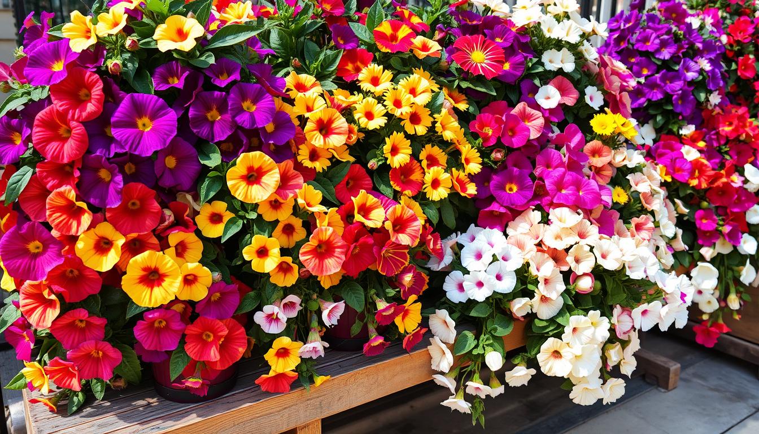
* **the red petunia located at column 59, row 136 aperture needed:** 76mm
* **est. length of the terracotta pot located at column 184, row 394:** 114mm
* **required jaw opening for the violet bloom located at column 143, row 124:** 85mm
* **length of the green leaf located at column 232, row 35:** 82mm
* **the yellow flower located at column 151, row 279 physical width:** 78mm
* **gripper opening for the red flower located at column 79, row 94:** 66mm
